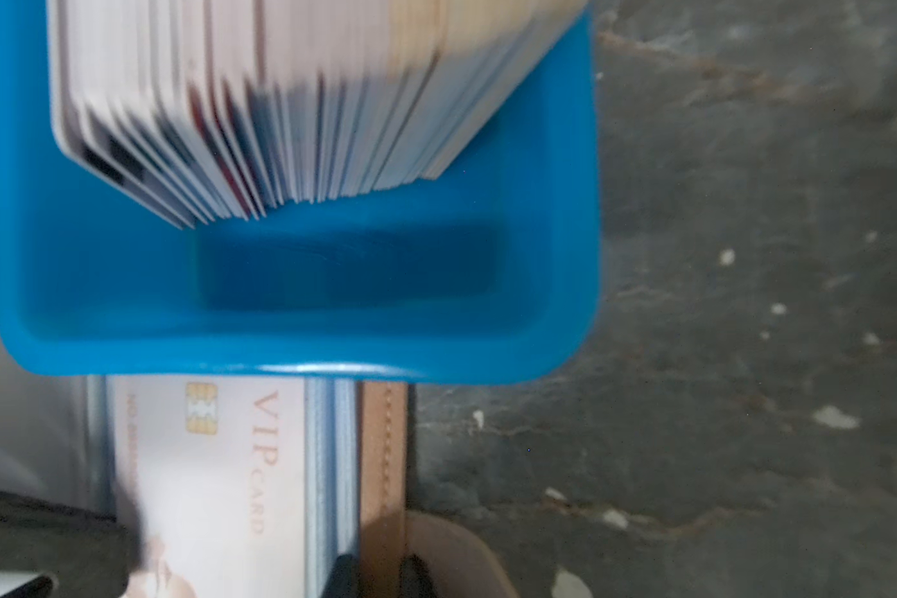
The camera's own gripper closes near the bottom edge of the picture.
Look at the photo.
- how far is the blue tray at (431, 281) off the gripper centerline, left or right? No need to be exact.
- For the blue tray at (431, 281): 9 mm right.
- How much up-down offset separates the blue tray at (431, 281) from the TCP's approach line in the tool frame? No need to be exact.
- Just 54 mm up.
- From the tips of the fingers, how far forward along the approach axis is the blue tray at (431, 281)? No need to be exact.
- About 26 mm, forward only.
